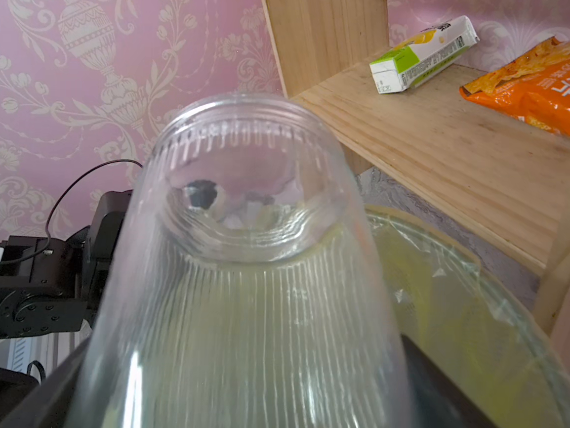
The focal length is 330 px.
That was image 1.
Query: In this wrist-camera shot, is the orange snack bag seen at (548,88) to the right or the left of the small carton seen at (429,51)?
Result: right
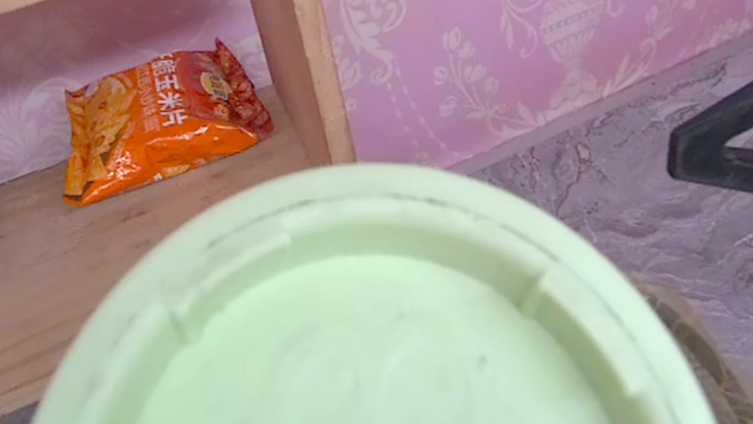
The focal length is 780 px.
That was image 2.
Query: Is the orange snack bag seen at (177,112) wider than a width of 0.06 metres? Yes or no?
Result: yes
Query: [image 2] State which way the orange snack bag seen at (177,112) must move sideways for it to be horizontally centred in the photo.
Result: right
